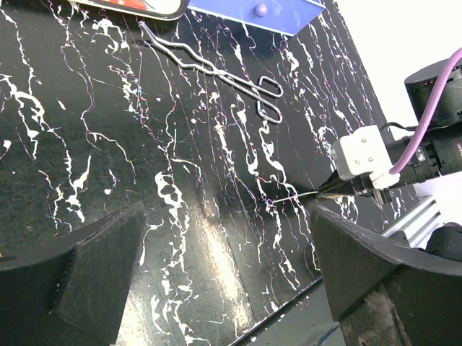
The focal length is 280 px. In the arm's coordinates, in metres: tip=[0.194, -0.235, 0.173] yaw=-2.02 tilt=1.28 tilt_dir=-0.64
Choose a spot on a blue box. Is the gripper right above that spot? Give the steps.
Blue box: pixel (287, 16)
Spot straight below the gripper: (138, 241)
Gap right in the picture ≈ 0.183 m
Gap up in the picture ≈ 0.379 m
Picture right, in the arm's axes = (cos(yaw), sin(yaw)) = (cos(-2.02), sin(-2.02)) = (-0.434, -0.901)
Picture up, in the arm's axes = (-sin(yaw), cos(yaw)) = (0.901, -0.434)
Move = gap right × picture right + gap up × picture up = 0.183 × (-0.434, -0.901) + 0.379 × (0.901, -0.434) = (0.262, -0.329) m
Target = tip + move = (0.194, -0.235) + (0.262, -0.329) = (0.456, -0.564) m
Length of the move = √(0.262² + (-0.329)²) = 0.421 m
Lined up (within 0.02 m)? 0.421 ≥ 0.02, so no
